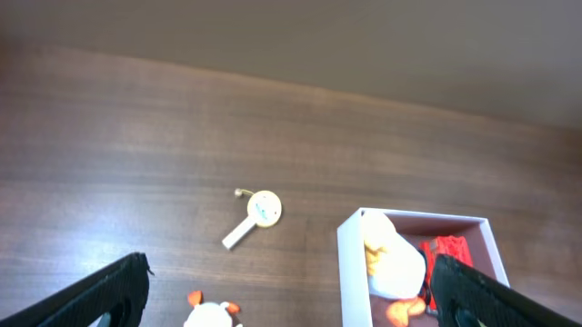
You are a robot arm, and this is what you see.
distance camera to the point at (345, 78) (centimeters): 57.1
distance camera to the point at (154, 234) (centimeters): 39.9
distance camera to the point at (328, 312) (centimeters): 39.1
